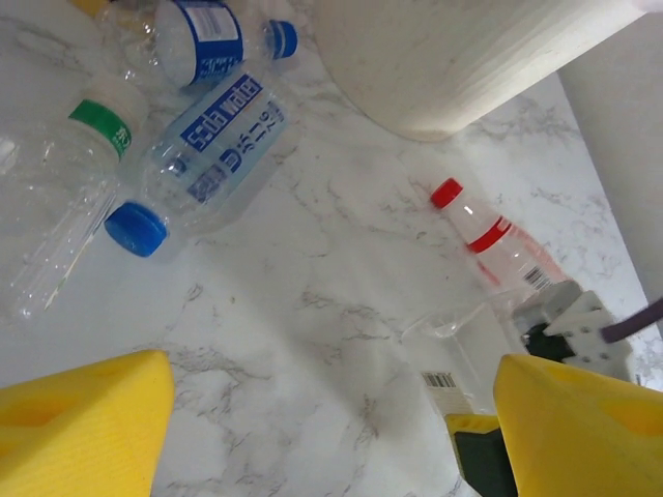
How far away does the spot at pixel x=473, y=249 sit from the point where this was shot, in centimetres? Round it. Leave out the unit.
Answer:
40
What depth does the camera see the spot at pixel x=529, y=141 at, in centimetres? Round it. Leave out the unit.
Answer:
57
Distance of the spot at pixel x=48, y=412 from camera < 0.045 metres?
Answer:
No
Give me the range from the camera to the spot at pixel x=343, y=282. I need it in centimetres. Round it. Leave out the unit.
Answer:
34
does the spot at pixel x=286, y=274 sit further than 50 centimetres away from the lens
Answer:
No
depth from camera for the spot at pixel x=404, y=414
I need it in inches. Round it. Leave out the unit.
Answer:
13
